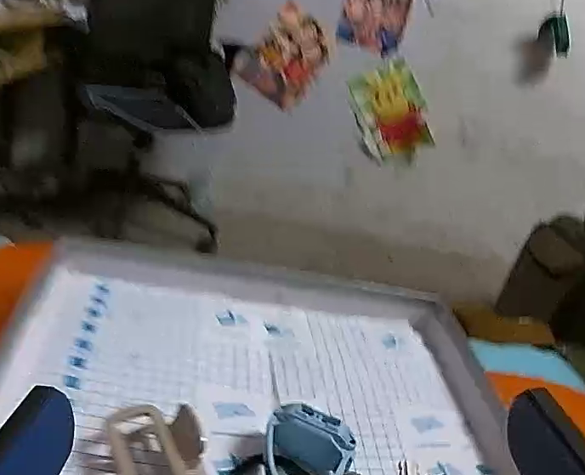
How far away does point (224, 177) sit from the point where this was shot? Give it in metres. 2.134 metres.
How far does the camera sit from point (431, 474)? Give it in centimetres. 32.4 centimetres.
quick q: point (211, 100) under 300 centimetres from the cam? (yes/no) Yes.
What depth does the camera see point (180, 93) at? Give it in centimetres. 147.9 centimetres.
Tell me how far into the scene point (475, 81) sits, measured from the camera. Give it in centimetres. 205.0 centimetres.
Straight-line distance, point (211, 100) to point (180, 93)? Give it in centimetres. 9.4 centimetres.
